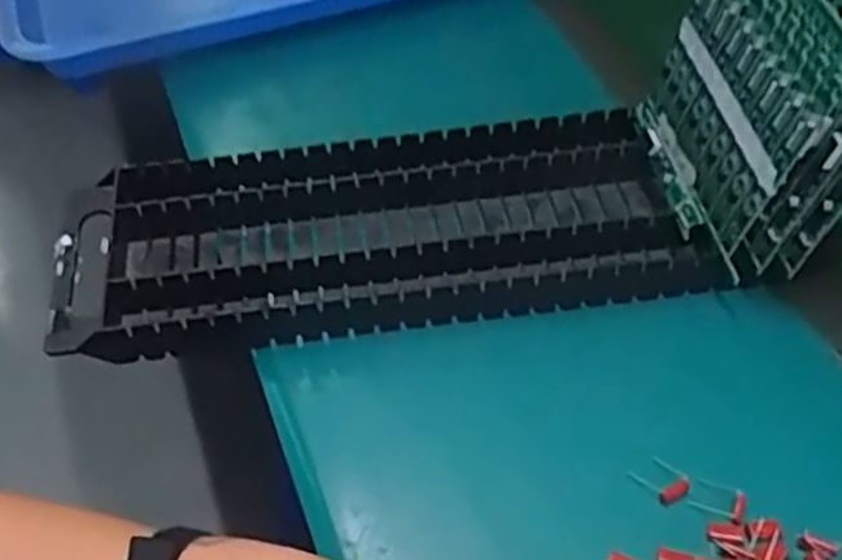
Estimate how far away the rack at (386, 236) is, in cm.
54.3
